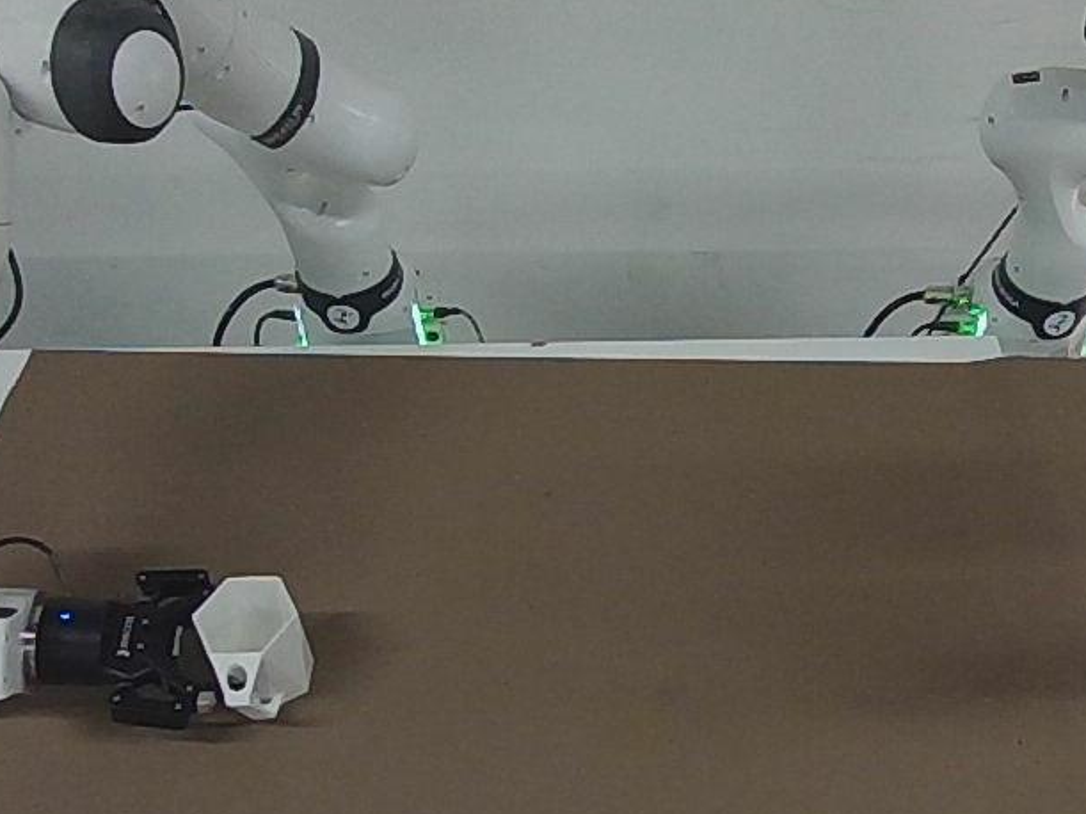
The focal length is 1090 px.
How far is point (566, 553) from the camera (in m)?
1.084
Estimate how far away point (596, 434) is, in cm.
117.8
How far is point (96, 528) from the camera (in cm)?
108.6
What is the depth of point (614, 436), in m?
1.178
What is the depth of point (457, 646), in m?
1.021
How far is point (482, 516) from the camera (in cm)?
110.8
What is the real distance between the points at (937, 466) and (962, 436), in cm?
5.5
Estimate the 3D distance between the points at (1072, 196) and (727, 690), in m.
0.658
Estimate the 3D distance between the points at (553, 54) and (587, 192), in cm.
23.3
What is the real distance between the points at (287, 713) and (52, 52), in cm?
53.6
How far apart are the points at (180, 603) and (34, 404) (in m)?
0.413
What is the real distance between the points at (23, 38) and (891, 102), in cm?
123.9
